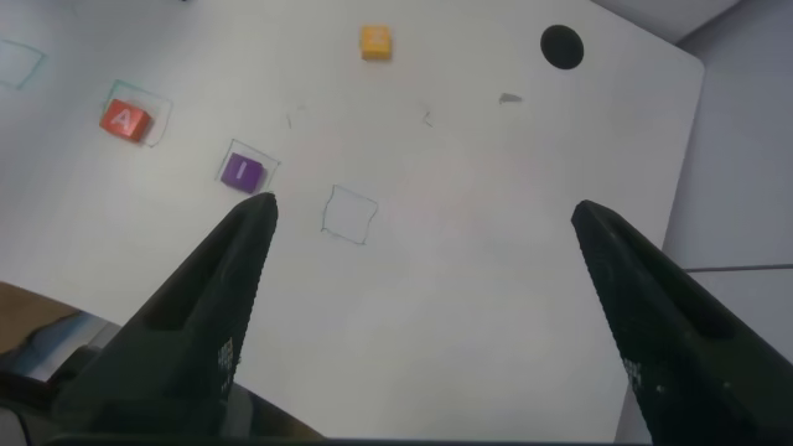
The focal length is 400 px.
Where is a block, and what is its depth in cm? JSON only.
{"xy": [125, 119], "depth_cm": 37.1}
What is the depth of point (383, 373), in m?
0.402
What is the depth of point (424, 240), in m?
0.427
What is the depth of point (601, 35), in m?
0.504
